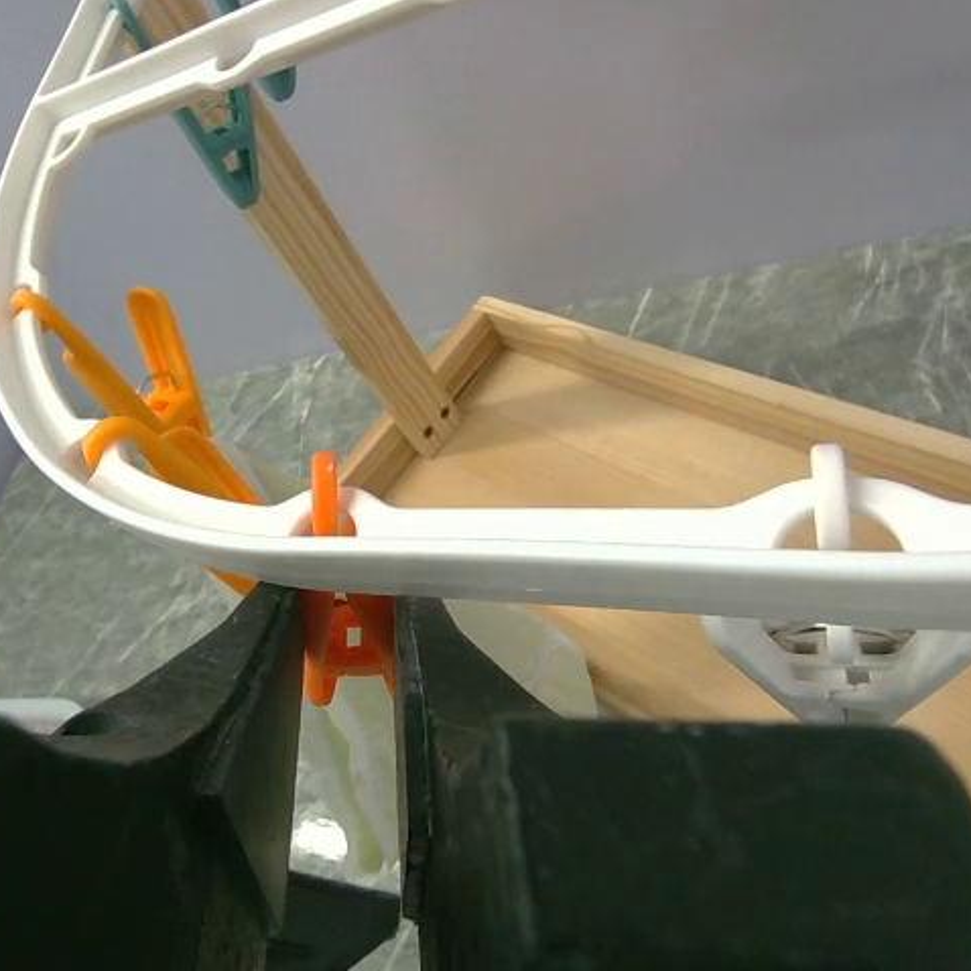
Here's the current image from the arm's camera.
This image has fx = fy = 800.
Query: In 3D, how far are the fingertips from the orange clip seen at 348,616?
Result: approx. 0.013m
